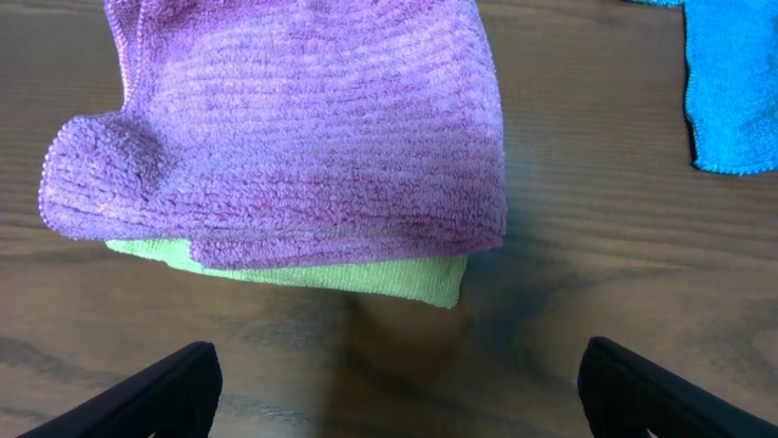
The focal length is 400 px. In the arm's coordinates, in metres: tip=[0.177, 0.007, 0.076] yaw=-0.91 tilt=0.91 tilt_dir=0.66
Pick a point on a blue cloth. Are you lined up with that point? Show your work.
Blue cloth: pixel (731, 24)
Where the gripper would land if it went straight down: (388, 384)
Error right in the image ≈ 0.233 m
Error up in the image ≈ 0.229 m
Image right, in the arm's axes = (cos(yaw), sin(yaw)) = (cos(-0.91), sin(-0.91)) = (0.614, -0.790)
Image up, in the arm's axes = (-sin(yaw), cos(yaw)) = (0.790, 0.614)
Move = error right × image right + error up × image up = 0.233 × (0.614, -0.790) + 0.229 × (0.790, 0.614) = (0.324, -0.043) m
New position = tip + move = (0.177, 0.007) + (0.324, -0.043) = (0.501, -0.036) m
Length of the move = √(0.324² + (-0.043)²) = 0.327 m
Lined up (within 0.02 m)? 0.327 ≥ 0.02, so no
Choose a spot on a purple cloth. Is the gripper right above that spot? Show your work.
Purple cloth: pixel (298, 146)
Where the gripper would land if it went straight down: (388, 384)
Error right in the image ≈ -0.035 m
Error up in the image ≈ 0.079 m
Image right, in the arm's axes = (cos(yaw), sin(yaw)) = (cos(-0.91), sin(-0.91)) = (0.614, -0.790)
Image up, in the arm's axes = (-sin(yaw), cos(yaw)) = (0.790, 0.614)
Move = error right × image right + error up × image up = -0.035 × (0.614, -0.790) + 0.079 × (0.790, 0.614) = (0.041, 0.076) m
New position = tip + move = (0.177, 0.007) + (0.041, 0.076) = (0.218, 0.083) m
Length of the move = √(0.041² + 0.076²) = 0.086 m
Lined up (within 0.02 m)? 0.086 ≥ 0.02, so no
